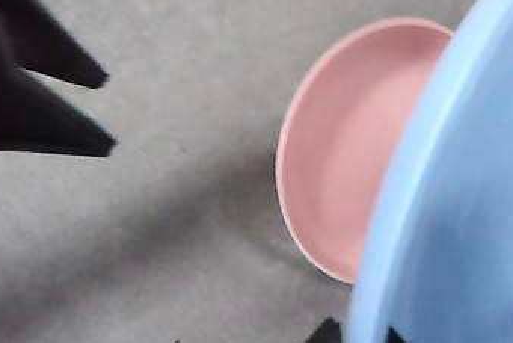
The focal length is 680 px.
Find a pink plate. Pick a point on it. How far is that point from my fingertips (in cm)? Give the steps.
Where the fingertips would meet: at (356, 341), depth ≈ 12.3 cm
Pink plate: at (350, 105), depth ≈ 50.4 cm
Forward = object depth − fingertip depth = 50.4 − 12.3 = 38.1 cm
Right of the fingertips ≈ -0.2 cm
Down from the fingertips ≈ -8.4 cm
Total distance = √(forward² + right² + down²) = √(38.1² + (-0.2)² + (-8.4)²) = 39.0 cm
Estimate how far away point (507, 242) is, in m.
0.157
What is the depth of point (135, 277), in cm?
55.0
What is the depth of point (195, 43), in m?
0.686
